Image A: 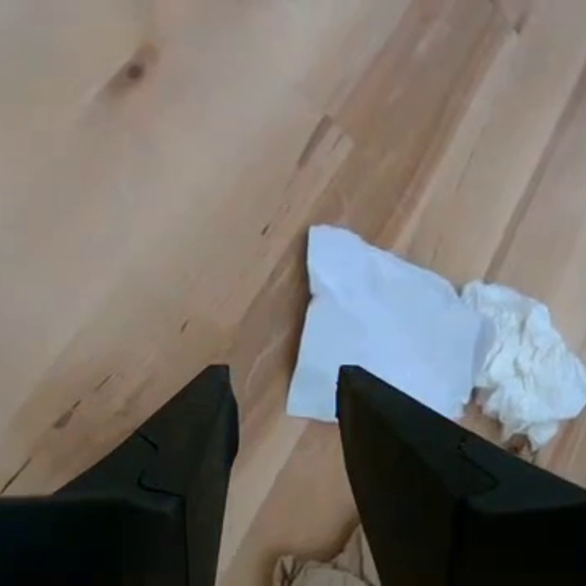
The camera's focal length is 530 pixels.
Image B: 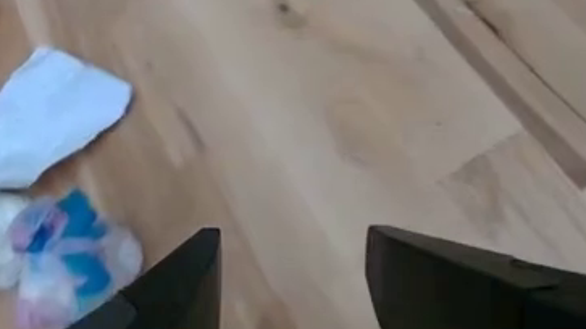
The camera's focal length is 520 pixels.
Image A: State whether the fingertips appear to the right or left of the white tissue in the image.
left
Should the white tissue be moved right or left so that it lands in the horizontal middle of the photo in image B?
right
